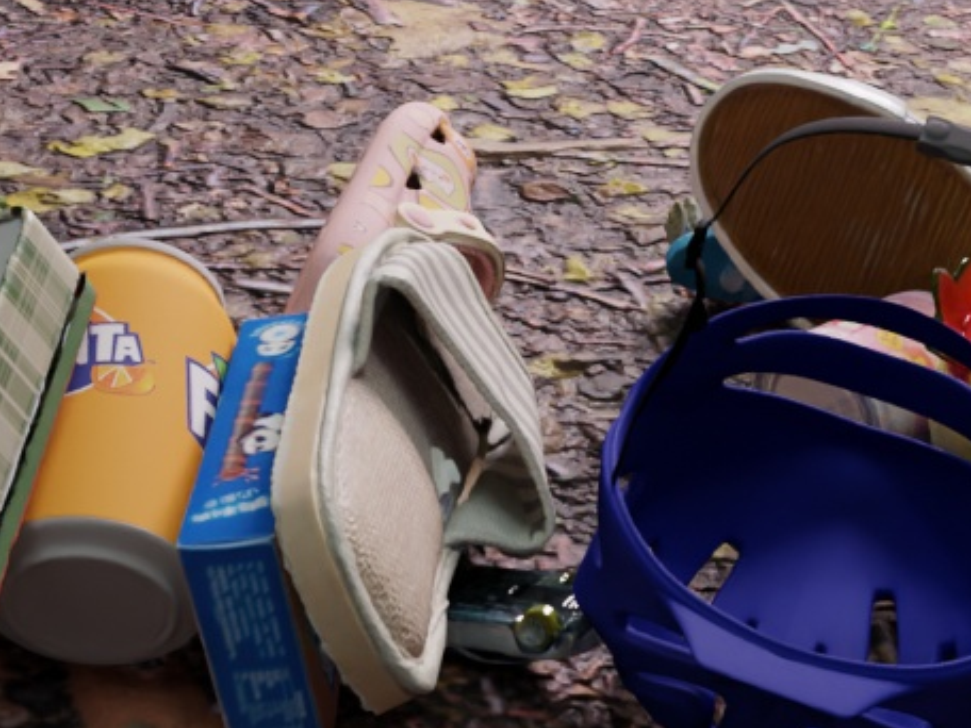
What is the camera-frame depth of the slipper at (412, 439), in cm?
66.8
